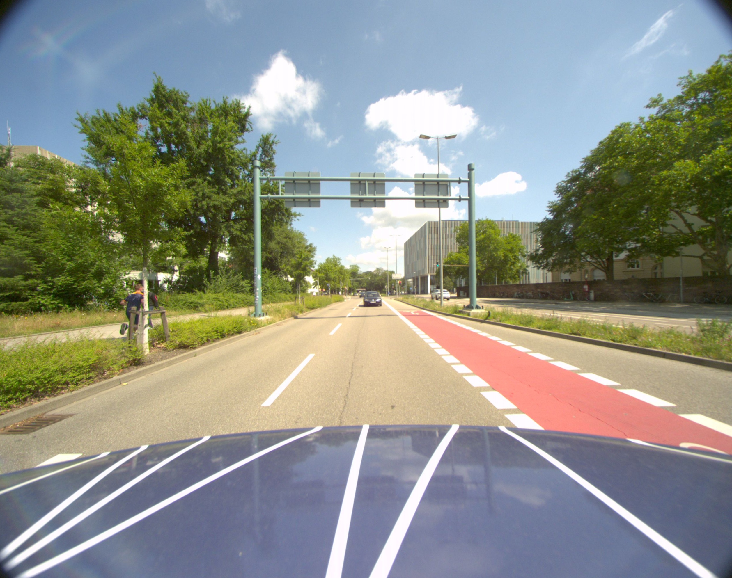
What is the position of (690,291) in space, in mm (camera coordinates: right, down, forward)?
(26650, 234, 21781)

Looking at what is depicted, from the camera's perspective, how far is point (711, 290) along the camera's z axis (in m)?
20.7

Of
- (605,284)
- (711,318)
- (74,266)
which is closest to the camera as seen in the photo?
(74,266)

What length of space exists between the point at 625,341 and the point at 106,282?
2072cm

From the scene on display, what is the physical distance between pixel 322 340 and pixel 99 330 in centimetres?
920

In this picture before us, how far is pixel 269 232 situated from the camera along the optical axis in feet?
91.6

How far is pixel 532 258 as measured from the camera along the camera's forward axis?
32920mm

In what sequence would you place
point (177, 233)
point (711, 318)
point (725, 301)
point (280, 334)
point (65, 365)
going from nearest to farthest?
point (65, 365) < point (177, 233) < point (280, 334) < point (711, 318) < point (725, 301)

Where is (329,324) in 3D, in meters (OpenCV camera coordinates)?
(-1.87, 1.80, 13.20)

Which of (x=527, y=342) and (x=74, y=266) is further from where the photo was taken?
(x=74, y=266)

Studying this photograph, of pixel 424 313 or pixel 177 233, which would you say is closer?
pixel 177 233

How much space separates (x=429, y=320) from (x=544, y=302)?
24.1 meters

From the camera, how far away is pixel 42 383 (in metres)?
3.80

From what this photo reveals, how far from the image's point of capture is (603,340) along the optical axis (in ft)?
22.0

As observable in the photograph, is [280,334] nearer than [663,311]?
Yes

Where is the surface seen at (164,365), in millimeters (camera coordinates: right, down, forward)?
(-4609, 1746, 6016)

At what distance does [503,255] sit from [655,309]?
98.0 feet

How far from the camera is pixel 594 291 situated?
93.5 feet

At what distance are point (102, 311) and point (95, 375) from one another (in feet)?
33.5

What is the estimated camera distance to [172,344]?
6.63 m

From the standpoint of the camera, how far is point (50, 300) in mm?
12189

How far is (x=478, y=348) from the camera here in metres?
7.02

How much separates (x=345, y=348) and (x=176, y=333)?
479cm
